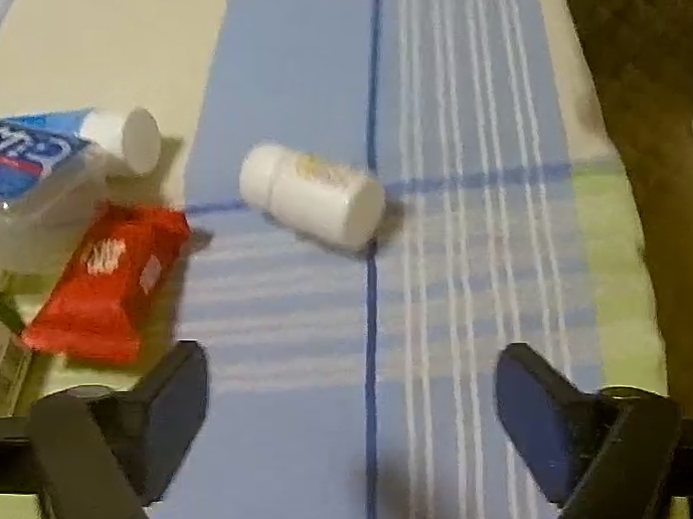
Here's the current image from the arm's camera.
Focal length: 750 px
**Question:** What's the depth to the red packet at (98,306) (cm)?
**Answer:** 24.6 cm.

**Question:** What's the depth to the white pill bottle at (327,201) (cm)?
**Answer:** 25.3 cm.

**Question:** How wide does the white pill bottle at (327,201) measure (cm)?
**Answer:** 2.7 cm.

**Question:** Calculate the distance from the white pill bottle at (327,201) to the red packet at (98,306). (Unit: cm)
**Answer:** 8.7 cm.

